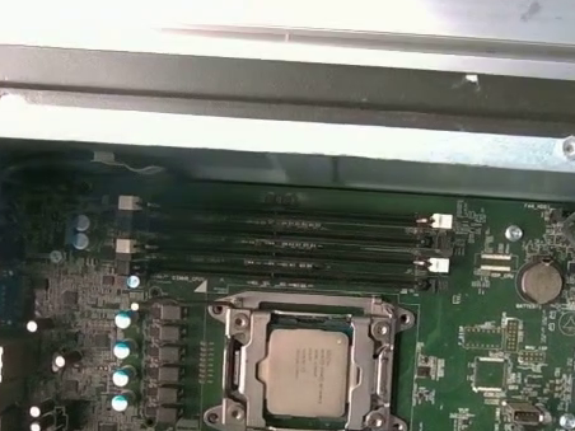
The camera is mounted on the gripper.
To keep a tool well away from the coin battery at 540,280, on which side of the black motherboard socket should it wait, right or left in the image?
left
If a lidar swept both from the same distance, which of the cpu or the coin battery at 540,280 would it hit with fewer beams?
the coin battery
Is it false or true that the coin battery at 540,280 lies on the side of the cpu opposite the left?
true
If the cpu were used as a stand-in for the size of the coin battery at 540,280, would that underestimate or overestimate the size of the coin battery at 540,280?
overestimate
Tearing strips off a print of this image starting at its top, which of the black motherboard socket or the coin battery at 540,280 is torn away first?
the coin battery
